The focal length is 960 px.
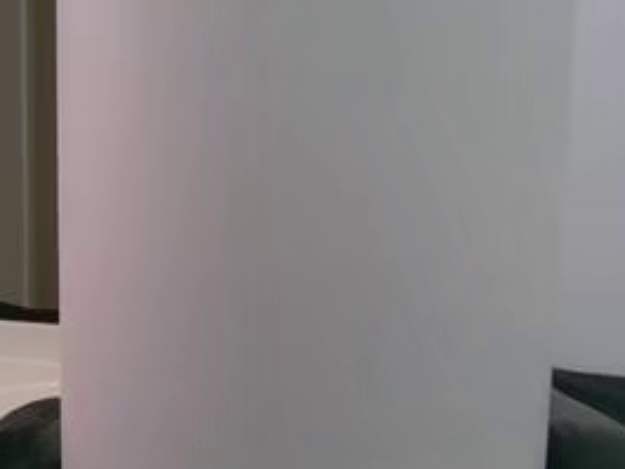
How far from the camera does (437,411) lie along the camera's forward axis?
6.2 cm

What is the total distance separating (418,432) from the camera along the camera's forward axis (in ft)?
0.201

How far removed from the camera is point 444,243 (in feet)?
0.203

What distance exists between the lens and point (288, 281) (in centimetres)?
6.0

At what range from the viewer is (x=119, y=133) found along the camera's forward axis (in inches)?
2.50

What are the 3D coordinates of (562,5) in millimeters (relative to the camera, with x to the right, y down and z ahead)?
(16, -15, 68)

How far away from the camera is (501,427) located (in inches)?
2.53

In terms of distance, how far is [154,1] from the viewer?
6.2 centimetres

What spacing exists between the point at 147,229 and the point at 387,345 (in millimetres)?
17

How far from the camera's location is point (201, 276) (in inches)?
2.39

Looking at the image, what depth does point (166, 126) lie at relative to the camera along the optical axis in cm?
6.2

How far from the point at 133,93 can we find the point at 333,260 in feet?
0.056

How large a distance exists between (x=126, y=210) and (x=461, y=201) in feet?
0.070

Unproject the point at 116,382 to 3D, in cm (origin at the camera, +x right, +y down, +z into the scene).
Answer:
(-1.3, 1.0, 6.3)

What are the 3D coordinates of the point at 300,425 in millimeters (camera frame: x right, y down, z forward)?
(-1, 12, 60)

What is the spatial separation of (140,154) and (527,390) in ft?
0.099
